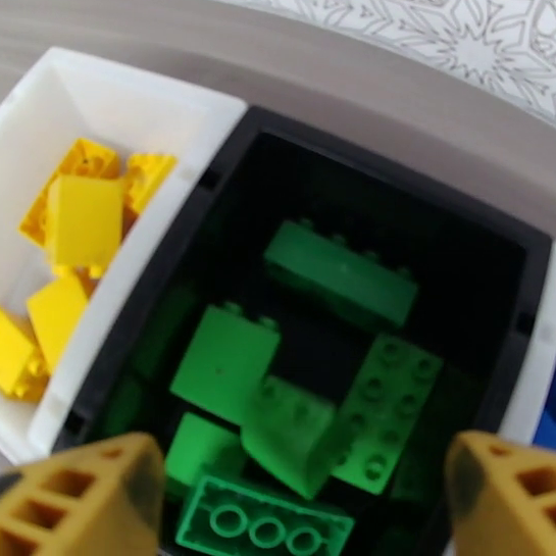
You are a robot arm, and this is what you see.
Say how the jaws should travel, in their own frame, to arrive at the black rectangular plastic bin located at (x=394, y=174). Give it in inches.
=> 1.0 inches right, 1.7 inches up and 3.0 inches forward
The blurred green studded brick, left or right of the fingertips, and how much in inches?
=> 0.4 inches left
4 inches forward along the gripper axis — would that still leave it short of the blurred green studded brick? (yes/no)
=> no
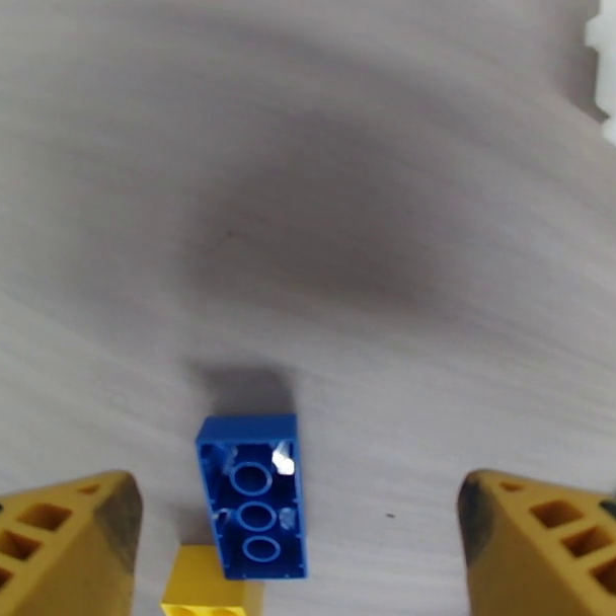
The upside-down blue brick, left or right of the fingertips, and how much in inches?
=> 0.6 inches left
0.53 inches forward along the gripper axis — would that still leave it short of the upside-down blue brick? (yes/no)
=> yes
